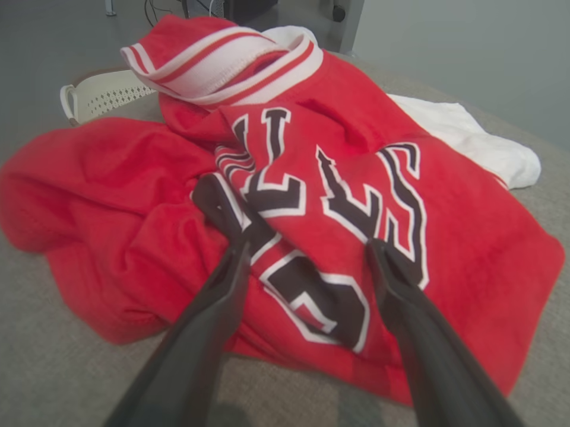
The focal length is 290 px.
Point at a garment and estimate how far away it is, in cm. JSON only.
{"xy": [456, 249], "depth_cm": 11.6}
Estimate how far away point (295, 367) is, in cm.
10.7
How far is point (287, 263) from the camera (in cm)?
9.3
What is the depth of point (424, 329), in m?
0.068
